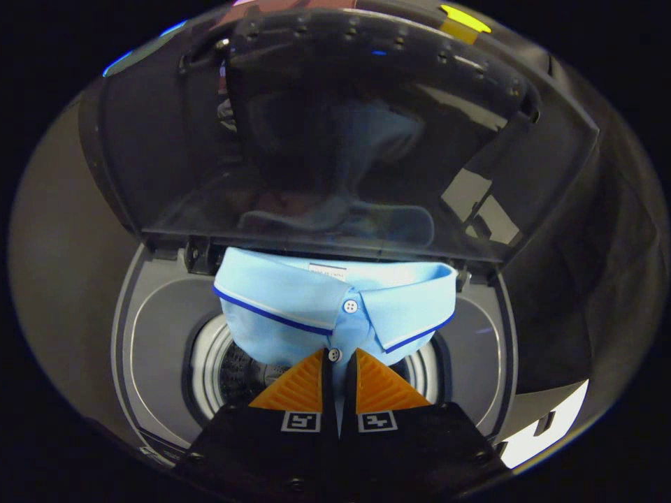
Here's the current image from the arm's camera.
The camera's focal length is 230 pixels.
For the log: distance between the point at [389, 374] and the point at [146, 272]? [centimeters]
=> 22.6 cm
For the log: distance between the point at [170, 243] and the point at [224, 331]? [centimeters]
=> 11.6 cm
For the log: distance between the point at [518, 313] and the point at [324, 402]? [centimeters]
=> 69.3 cm
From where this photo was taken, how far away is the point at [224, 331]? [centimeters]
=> 20.5 cm
